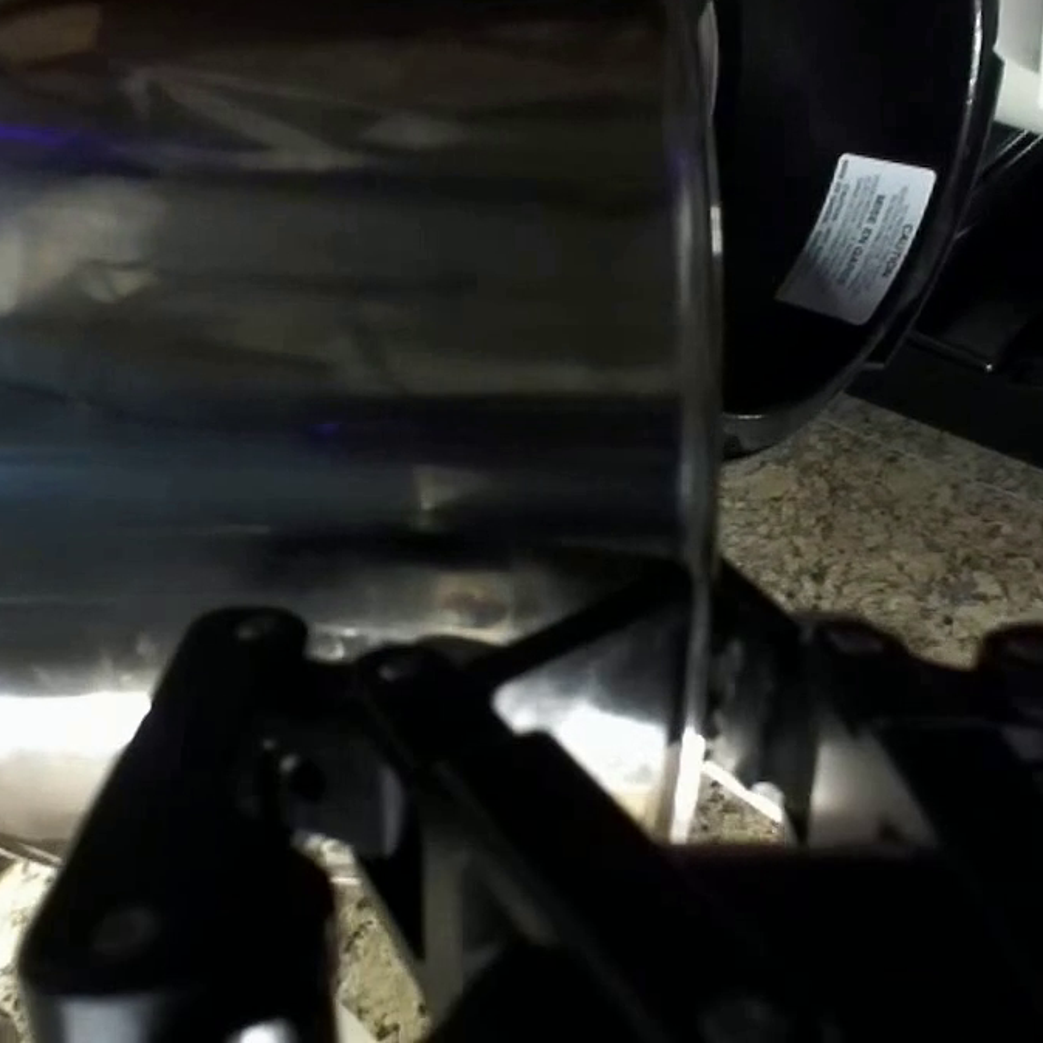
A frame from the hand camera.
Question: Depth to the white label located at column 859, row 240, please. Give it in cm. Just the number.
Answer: 48.7

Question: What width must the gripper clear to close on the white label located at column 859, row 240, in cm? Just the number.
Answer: 4.1

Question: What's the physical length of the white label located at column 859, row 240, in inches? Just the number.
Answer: 2.7

